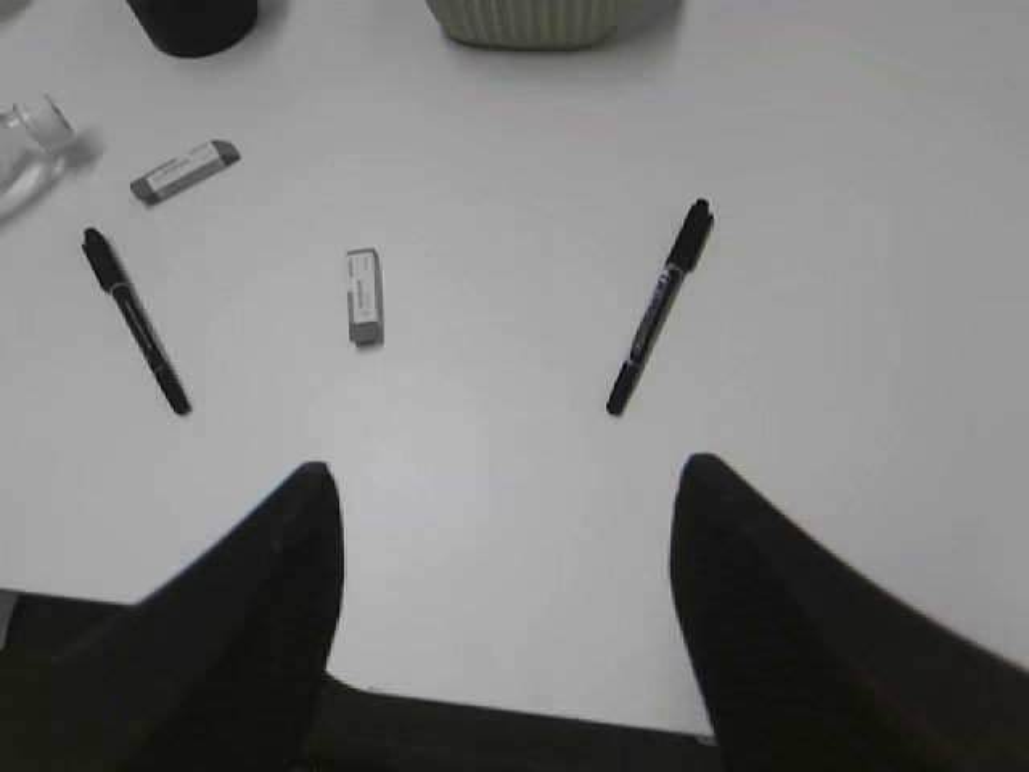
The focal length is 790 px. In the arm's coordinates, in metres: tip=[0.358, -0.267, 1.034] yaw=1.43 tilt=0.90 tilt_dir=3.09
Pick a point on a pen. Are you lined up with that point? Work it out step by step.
Pen: pixel (698, 224)
Where the gripper would land, going straight down: (564, 670)
Offset right in the picture ~ 0.082 m
Offset up in the picture ~ 0.221 m
Picture right, in the arm's axes = (cos(yaw), sin(yaw)) = (cos(1.43), sin(1.43)) = (0.140, 0.990)
Picture up, in the arm's axes = (-sin(yaw), cos(yaw)) = (-0.990, 0.140)
Move = offset right * picture right + offset up * picture up = 0.082 * (0.140, 0.990) + 0.221 * (-0.990, 0.140) = (-0.207, 0.112) m
Target = tip + move = (0.358, -0.267) + (-0.207, 0.112) = (0.151, -0.155) m
Distance to move = sqrt((-0.207)**2 + 0.112**2) = 0.235 m
Lined up (within 0.02 m)? 0.235 >= 0.02, so no
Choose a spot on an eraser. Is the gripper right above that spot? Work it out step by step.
Eraser: pixel (362, 261)
Where the gripper would land, going straight down: (564, 670)
Offset right in the picture ~ -0.100 m
Offset up in the picture ~ 0.208 m
Picture right, in the arm's axes = (cos(yaw), sin(yaw)) = (cos(1.43), sin(1.43)) = (0.140, 0.990)
Picture up, in the arm's axes = (-sin(yaw), cos(yaw)) = (-0.990, 0.140)
Move = offset right * picture right + offset up * picture up = -0.100 * (0.140, 0.990) + 0.208 * (-0.990, 0.140) = (-0.220, -0.070) m
Target = tip + move = (0.358, -0.267) + (-0.220, -0.070) = (0.138, -0.337) m
Distance to move = sqrt((-0.220)**2 + (-0.070)**2) = 0.231 m
Lined up (within 0.02 m)? 0.231 >= 0.02, so no
